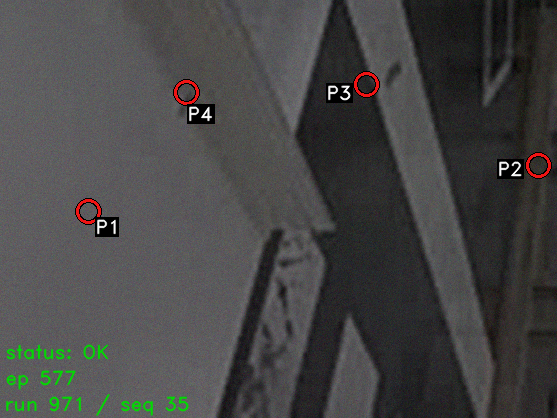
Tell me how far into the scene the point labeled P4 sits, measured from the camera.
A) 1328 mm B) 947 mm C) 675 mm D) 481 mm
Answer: D) 481 mm
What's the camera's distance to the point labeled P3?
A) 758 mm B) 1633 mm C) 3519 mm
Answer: C) 3519 mm
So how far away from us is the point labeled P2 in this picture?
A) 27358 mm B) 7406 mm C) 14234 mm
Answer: B) 7406 mm
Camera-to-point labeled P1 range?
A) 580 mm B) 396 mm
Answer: B) 396 mm
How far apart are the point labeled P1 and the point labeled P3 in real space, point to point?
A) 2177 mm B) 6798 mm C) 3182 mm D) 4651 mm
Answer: C) 3182 mm
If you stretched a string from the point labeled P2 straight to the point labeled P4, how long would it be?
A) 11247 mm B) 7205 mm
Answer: B) 7205 mm
